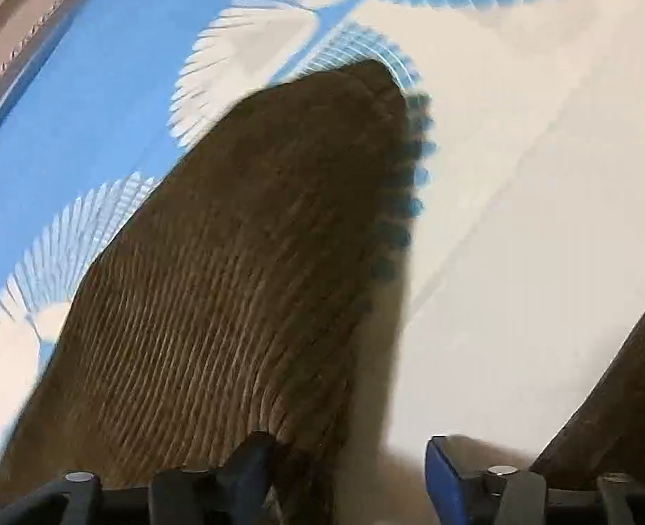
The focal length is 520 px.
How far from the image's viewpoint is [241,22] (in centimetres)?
39.3

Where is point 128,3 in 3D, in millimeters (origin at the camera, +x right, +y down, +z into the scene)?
(-258, -349, 606)

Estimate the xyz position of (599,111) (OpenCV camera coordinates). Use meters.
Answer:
(0.116, -0.068, 0.196)

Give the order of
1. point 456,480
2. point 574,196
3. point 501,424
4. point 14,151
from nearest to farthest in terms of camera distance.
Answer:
point 456,480 → point 501,424 → point 574,196 → point 14,151

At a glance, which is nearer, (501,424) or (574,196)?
(501,424)

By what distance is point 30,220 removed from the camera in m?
0.44

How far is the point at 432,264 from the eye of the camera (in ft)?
0.67

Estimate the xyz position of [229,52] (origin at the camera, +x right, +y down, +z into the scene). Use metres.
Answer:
(-0.071, -0.161, 0.376)

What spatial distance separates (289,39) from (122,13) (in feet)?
1.27

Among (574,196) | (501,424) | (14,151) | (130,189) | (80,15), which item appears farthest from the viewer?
(80,15)

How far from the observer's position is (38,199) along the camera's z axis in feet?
1.49

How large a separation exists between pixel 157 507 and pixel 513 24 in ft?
0.87

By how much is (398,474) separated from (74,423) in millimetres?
155

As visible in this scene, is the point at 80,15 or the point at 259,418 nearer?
the point at 259,418

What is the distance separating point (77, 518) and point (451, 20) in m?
0.29

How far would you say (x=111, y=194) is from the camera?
37.0 centimetres

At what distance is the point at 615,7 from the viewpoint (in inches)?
8.46

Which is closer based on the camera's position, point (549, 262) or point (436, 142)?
point (549, 262)

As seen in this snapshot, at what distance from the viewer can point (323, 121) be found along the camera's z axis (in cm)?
24.1

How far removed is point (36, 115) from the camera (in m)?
0.59

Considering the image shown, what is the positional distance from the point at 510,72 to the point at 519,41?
0.078 ft

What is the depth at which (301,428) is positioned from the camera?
17.4 cm

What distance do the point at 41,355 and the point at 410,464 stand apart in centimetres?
28.0
